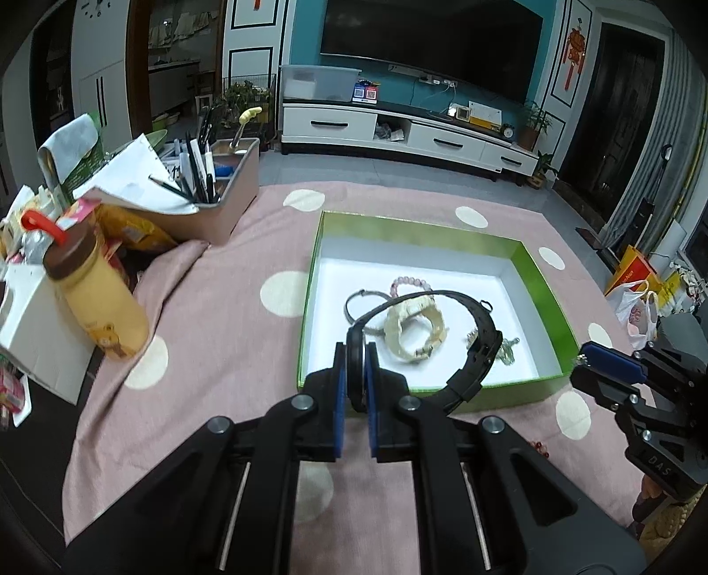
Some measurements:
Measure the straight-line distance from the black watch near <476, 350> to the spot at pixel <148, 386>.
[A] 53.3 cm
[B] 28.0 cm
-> [B] 28.0 cm
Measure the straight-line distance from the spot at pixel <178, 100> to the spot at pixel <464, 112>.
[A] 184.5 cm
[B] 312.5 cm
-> [B] 312.5 cm
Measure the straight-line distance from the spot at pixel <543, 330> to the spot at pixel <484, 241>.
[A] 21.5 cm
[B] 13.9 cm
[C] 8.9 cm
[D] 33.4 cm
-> [B] 13.9 cm
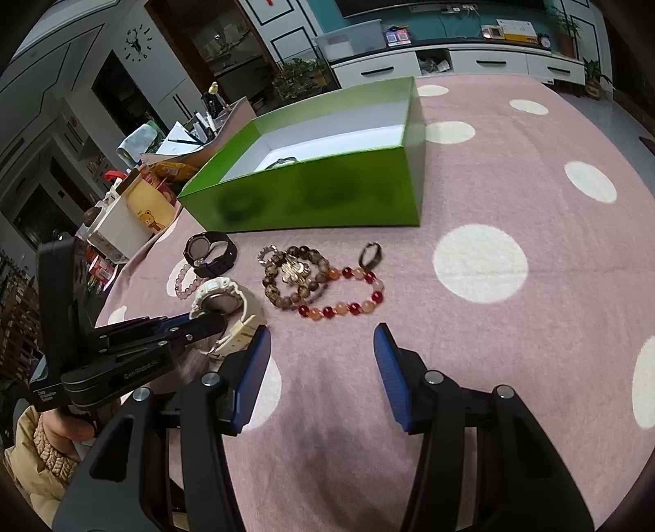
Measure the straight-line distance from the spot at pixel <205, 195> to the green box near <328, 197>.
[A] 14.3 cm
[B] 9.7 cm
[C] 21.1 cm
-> [A] 14.3 cm
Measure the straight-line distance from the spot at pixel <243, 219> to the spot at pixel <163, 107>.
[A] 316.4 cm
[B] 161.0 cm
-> [A] 316.4 cm
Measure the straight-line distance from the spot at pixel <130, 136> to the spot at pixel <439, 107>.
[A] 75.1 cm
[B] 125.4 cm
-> [A] 75.1 cm
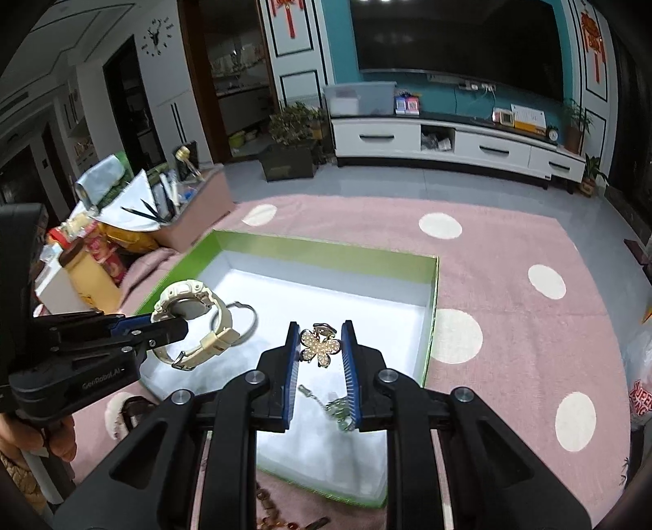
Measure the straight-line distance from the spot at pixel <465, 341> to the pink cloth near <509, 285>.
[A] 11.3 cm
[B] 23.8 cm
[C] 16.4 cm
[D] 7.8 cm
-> [A] 11.3 cm
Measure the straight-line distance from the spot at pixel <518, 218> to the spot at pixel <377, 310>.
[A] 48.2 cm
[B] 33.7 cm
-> [B] 33.7 cm
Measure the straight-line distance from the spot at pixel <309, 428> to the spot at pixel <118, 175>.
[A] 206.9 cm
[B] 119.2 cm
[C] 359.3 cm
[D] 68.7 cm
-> [D] 68.7 cm
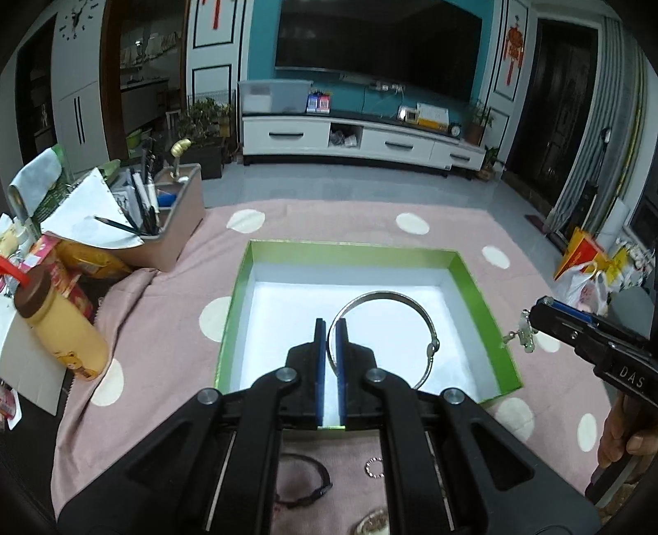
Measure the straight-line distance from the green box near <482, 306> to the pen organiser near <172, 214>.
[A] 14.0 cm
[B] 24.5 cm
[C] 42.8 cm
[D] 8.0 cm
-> [C] 42.8 cm
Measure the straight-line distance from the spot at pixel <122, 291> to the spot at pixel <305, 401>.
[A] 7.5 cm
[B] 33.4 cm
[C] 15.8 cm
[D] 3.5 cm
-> [B] 33.4 cm
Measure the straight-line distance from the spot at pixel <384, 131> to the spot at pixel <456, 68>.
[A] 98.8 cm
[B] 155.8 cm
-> [A] 98.8 cm
